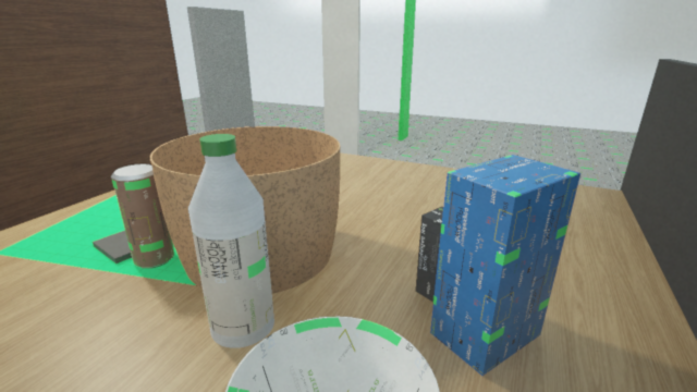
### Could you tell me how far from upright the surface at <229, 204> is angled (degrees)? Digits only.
27

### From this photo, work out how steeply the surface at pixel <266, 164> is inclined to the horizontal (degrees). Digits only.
87

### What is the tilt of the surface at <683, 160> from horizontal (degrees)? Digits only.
90

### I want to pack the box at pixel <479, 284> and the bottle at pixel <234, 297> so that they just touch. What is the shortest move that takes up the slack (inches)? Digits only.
6.7

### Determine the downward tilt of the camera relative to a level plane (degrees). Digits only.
23

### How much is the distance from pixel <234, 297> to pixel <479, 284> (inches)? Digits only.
8.9

